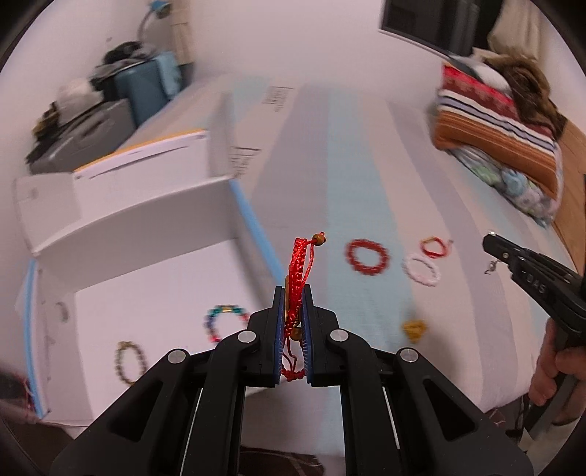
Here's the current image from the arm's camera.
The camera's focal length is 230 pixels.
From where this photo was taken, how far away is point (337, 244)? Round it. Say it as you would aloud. Thirty-seven centimetres.
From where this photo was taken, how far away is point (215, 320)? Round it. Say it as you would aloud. Twenty-seven centimetres.
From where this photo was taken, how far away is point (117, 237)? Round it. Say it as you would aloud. Twenty-four centimetres.
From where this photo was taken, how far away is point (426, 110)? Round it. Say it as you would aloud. Ninety-six centimetres.
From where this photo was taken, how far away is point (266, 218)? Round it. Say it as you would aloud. Forty centimetres.
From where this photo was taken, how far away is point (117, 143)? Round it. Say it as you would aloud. Sixty-two centimetres.
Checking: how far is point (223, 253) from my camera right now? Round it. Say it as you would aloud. Thirty-four centimetres.
